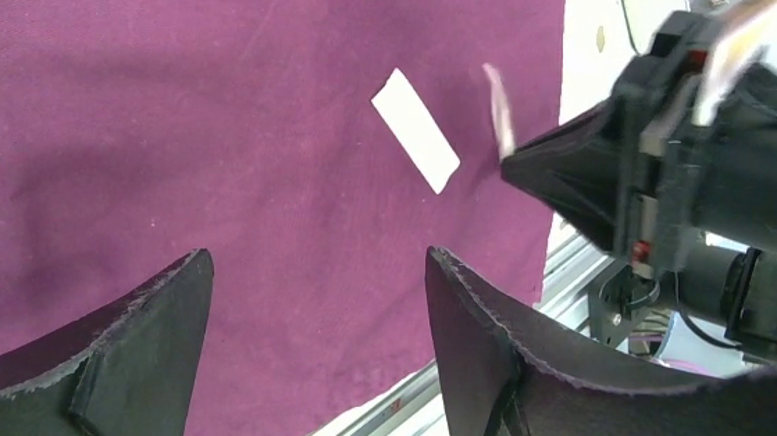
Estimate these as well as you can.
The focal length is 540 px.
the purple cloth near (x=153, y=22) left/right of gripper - left
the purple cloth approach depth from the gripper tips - 8.4 centimetres
